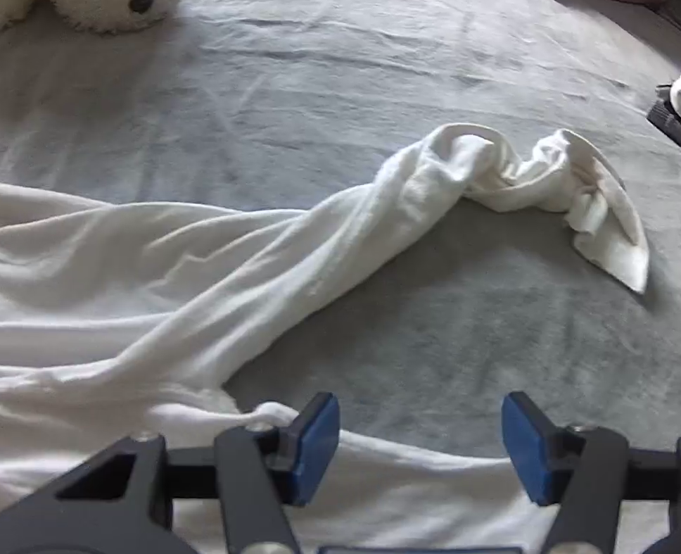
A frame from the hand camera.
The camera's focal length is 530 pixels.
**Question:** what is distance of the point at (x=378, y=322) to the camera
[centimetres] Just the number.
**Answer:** 23.4

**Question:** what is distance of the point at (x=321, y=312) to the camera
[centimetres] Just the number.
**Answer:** 23.0

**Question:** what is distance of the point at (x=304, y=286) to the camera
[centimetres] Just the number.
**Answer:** 21.9

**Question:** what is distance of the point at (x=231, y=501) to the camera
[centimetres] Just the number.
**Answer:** 7.5

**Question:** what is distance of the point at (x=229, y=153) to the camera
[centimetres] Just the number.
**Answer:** 28.9

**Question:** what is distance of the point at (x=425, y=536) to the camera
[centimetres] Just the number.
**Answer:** 17.1

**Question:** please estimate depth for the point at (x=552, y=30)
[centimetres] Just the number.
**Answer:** 57.8

